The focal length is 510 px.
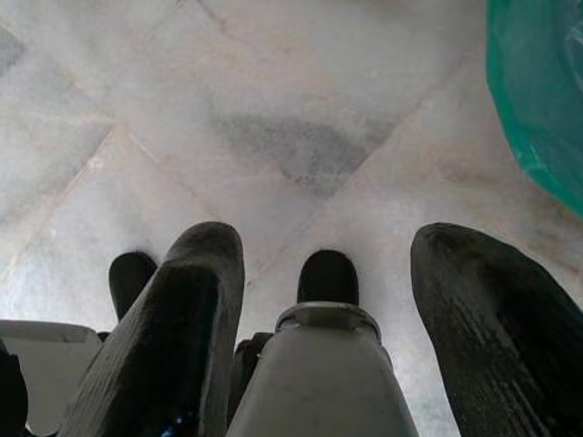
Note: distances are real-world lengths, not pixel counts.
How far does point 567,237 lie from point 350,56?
1.073ft

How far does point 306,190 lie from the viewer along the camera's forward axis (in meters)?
0.626

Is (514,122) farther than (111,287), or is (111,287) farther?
(111,287)

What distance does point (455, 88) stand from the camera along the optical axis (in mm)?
607

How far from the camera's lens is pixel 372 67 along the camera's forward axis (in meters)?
0.617

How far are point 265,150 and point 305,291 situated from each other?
17.9cm

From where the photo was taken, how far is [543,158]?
0.385m

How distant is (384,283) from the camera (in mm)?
614

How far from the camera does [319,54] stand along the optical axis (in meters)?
0.624

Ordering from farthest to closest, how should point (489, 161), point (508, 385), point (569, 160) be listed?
point (489, 161) > point (569, 160) > point (508, 385)

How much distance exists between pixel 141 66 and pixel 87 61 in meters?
0.079

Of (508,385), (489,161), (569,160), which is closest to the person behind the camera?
(508,385)

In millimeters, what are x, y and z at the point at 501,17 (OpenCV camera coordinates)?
(160, -154, 395)

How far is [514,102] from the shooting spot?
15.28 inches

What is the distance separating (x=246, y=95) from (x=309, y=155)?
11.1 cm

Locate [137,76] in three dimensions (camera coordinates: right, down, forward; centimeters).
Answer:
(-20.1, -18.6, 65.0)

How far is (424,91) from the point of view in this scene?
61.0cm

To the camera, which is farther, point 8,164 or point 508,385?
point 8,164

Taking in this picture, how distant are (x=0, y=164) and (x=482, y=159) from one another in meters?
0.627

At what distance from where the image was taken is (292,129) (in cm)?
62.8

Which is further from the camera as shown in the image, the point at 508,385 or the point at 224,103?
the point at 224,103

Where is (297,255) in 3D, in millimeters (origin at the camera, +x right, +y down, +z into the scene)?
(7, 45, 627)

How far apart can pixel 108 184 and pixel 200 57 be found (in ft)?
0.668
